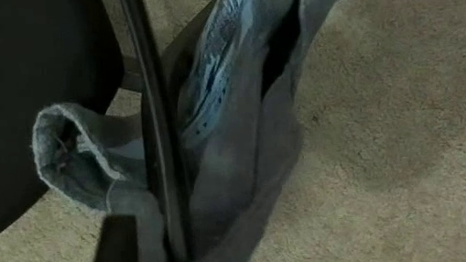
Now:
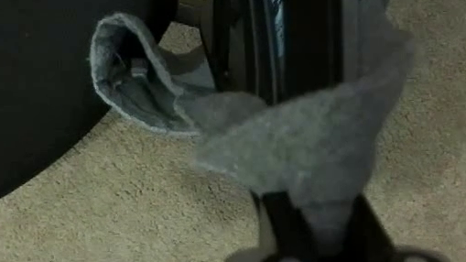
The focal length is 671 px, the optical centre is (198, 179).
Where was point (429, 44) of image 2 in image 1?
[377, 85]
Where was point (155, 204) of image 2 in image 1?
hidden
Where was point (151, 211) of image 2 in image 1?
hidden
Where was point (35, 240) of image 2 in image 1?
out of view
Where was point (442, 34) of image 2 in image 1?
[388, 75]
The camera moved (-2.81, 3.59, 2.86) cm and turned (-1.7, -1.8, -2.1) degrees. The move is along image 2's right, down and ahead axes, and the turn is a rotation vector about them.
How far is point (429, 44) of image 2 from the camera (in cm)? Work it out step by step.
Match in image 1: (377, 85)
Lens distortion: small
Corrected for the turn = (377, 85) rotated by (1.7, 1.8, 2.1) degrees = (404, 71)
Shift in y = 71 - 44 = 27 px
Pixels from centre = 71 - 179 = -108 px
Depth = (focal length * move down - pixels from centre * move ahead) / shift = (671 * 3.59 - (-108) * 2.86) / 27 = (2408.89 - (-308.88)) / 27 = 2717.77 / 27 = 100.7 cm
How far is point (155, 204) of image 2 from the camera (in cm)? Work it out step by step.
Match in image 1: hidden, so can't triangulate
Depth by eye ≈ 118.2 cm
